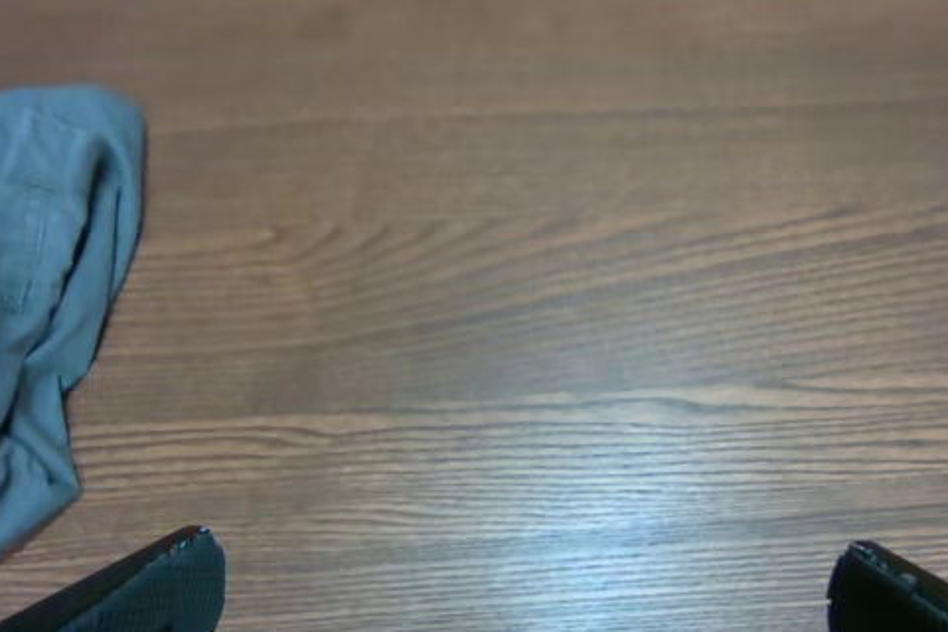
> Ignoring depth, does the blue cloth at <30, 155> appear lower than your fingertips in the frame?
No
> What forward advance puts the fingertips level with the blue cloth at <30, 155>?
~26.8 centimetres
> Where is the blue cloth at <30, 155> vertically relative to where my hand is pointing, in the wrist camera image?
Up 1.2 centimetres
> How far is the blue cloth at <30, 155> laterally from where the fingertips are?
Left 26.1 centimetres
